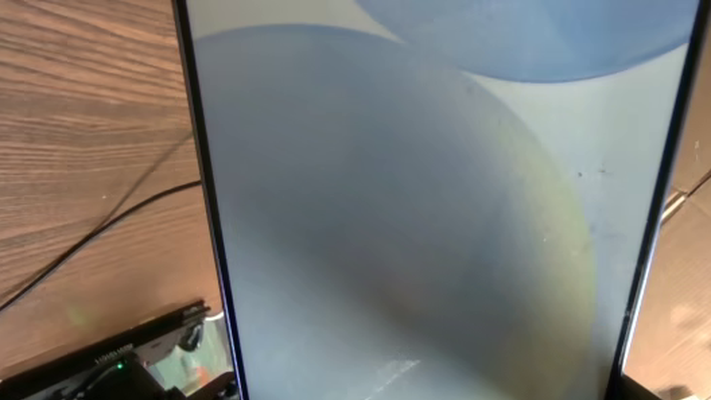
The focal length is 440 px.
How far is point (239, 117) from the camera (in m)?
0.068
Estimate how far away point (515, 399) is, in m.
0.088
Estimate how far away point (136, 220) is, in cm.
39.4
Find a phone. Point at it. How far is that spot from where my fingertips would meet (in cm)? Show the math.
Where the fingertips would meet: at (409, 398), depth ≈ 9.5 cm
Phone: at (436, 135), depth ≈ 6.9 cm
Forward = object depth − fingertip depth = 6.9 − 9.5 = -2.6 cm
Right of the fingertips ≈ 0.5 cm
Down from the fingertips ≈ -5.1 cm
Straight-line distance = √(forward² + right² + down²) = √((-2.6)² + 0.5² + (-5.1)²) = 5.7 cm
